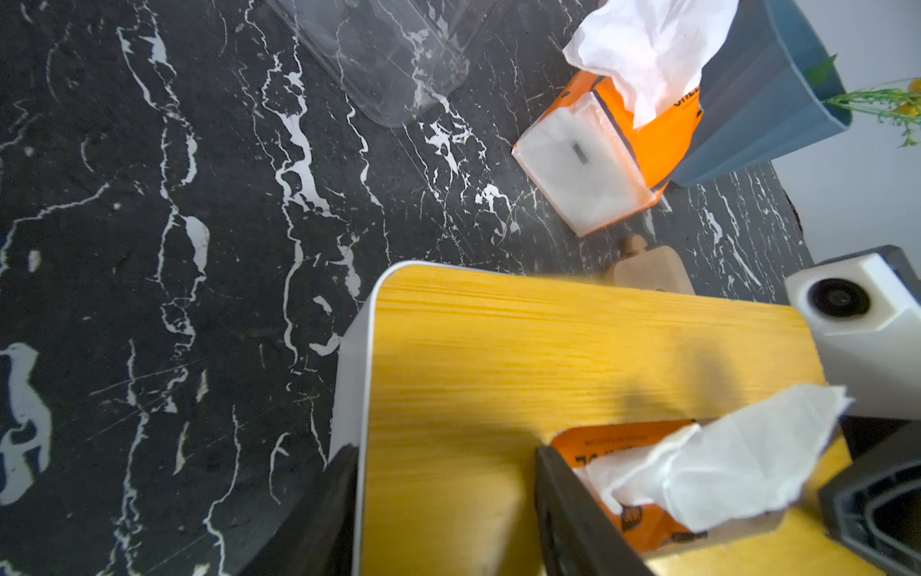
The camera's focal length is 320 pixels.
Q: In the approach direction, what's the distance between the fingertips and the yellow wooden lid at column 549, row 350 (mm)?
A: 21 millimeters.
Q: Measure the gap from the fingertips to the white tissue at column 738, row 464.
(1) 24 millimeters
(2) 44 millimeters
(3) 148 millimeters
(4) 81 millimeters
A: (4)
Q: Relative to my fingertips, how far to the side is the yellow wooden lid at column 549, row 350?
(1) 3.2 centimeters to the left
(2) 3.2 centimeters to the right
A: (2)
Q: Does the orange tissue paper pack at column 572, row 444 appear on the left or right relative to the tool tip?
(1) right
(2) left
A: (1)
